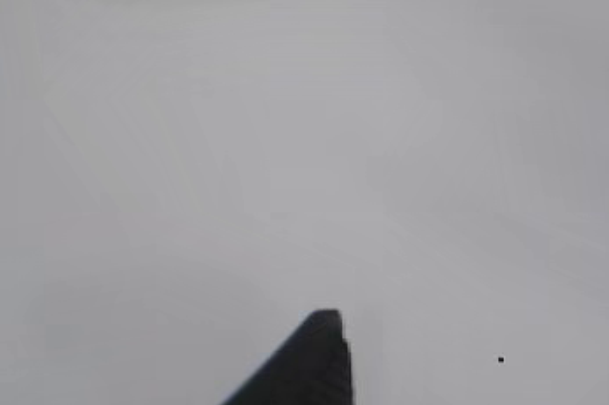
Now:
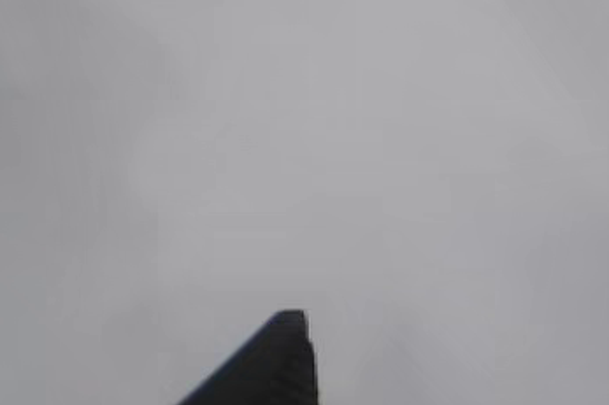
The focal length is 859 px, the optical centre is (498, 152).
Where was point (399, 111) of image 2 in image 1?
[23, 347]
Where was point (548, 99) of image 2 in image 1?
[186, 293]
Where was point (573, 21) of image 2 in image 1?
[190, 205]
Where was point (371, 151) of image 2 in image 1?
[4, 398]
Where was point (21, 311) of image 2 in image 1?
out of view
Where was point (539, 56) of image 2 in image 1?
[164, 251]
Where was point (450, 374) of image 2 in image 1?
out of view
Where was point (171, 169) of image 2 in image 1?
out of view
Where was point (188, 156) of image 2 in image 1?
out of view
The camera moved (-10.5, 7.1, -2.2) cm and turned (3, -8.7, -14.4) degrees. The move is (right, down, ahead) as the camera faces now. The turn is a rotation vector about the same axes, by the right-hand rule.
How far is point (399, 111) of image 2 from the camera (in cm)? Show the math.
Match in image 1: (23, 347)
Lens distortion: small
With the camera's turn undone = (23, 347) rotated by (-3, 8.7, 14.4) degrees = (141, 277)
Shift in x = 141 - 399 = -258 px
Pixels from centre = 141 - 498 = -357 px
Depth = (focal length * move right - pixels from centre * move ahead) / shift = (859 * (-10.5) - (-357) * (-2.2)) / (-258) = (-9019.5 - 785.4) / (-258) = -9804.9 / (-258) = 38.0 cm
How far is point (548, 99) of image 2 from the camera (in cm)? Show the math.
Match in image 1: (186, 293)
Lens distortion: small
With the camera's turn undone = (186, 293) rotated by (-3, 8.7, 14.4) degrees = (295, 268)
Shift in x = 295 - 548 = -253 px
Pixels from centre = 295 - 498 = -203 px
Depth = (focal length * move right - pixels from centre * move ahead) / shift = (859 * (-10.5) - (-203) * (-2.2)) / (-253) = (-9019.5 - 446.6) / (-253) = -9466.1 / (-253) = 37.4 cm
